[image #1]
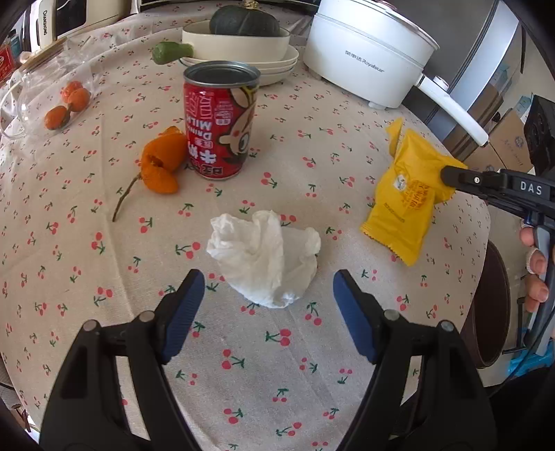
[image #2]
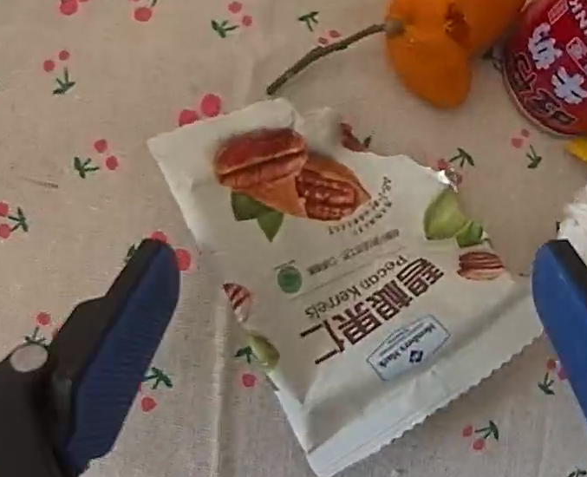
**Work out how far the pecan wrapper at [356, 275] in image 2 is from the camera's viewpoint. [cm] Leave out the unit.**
14.4

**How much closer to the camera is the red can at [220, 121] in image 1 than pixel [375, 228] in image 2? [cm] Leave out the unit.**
2.8

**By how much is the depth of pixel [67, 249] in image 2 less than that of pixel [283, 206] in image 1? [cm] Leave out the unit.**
2.8

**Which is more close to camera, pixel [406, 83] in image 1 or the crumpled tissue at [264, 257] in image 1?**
crumpled tissue at [264, 257] in image 1

